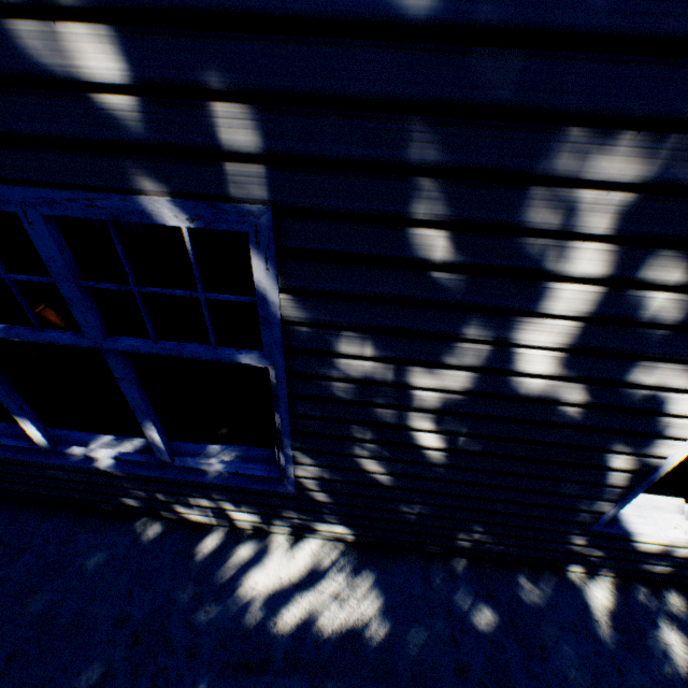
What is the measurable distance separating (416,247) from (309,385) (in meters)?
0.91

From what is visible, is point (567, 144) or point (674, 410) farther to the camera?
point (674, 410)

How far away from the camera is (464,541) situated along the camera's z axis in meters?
2.79

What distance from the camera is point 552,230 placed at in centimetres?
120

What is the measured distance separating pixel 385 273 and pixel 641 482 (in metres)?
2.06

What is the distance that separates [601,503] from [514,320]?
169 centimetres

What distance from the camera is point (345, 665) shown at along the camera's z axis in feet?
7.95

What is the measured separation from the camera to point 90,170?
4.04 ft

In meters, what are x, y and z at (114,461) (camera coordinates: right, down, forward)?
(-1.74, 0.89, 2.62)

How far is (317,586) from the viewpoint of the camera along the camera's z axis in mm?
2781

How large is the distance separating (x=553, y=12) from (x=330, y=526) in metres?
3.16

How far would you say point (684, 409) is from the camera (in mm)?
1658

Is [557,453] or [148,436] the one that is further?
[148,436]

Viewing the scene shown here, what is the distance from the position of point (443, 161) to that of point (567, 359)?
104cm

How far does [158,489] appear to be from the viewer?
109 inches

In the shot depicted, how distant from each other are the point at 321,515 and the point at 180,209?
7.97 feet

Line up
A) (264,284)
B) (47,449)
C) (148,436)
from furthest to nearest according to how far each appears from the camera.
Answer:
(47,449) → (148,436) → (264,284)

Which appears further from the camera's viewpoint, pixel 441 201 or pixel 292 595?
pixel 292 595

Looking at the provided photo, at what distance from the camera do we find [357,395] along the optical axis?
1830 mm

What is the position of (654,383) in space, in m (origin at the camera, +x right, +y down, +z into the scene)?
(1.42, 0.18, 1.58)

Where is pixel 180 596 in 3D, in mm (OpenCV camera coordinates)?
(-1282, 1971, 2689)

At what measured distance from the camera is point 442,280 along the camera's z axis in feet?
4.47

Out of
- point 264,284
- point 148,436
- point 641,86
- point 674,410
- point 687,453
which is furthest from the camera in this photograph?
point 148,436
